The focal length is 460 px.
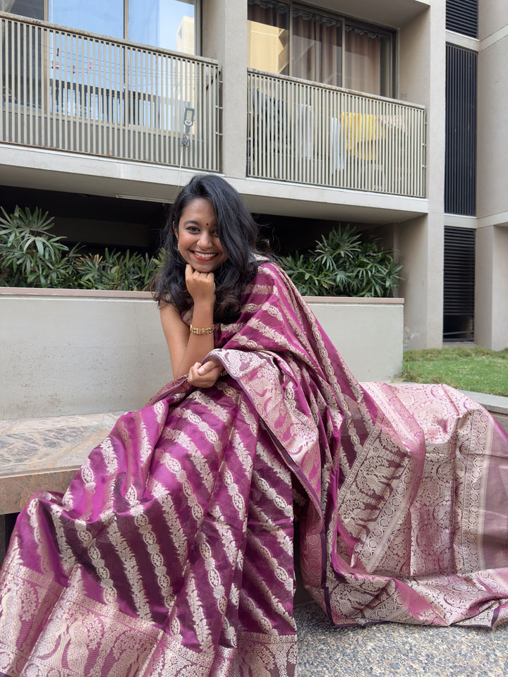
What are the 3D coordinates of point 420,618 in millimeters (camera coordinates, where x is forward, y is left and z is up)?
(1533, -559, -944)

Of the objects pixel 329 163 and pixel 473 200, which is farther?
pixel 473 200

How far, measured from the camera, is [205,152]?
5324mm

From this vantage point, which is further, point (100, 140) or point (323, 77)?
point (323, 77)

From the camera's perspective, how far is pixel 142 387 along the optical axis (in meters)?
2.65

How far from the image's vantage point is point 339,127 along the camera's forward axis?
5961mm

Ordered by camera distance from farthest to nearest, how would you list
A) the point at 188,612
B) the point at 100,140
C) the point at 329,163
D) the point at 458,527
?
the point at 329,163
the point at 100,140
the point at 458,527
the point at 188,612

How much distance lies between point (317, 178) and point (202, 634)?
5527 mm

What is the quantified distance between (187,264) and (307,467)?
95 cm

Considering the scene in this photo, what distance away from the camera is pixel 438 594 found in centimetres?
160

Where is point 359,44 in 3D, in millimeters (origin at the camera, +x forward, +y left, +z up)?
(6844, -1585, 4415)

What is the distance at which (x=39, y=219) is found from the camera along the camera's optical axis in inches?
124

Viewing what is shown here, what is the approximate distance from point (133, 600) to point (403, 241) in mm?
6551

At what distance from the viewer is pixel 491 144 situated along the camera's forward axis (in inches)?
280

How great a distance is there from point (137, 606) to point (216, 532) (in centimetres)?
26

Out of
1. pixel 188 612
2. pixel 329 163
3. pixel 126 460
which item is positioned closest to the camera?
pixel 188 612

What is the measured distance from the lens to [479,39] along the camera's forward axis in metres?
7.17

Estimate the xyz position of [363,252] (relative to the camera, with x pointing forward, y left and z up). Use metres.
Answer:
(5.70, -1.36, 1.07)

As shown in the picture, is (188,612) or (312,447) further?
(312,447)

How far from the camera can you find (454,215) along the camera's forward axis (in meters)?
7.03

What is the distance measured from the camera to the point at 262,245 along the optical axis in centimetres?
233

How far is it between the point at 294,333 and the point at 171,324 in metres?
0.50

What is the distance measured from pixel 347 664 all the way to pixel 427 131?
676 centimetres
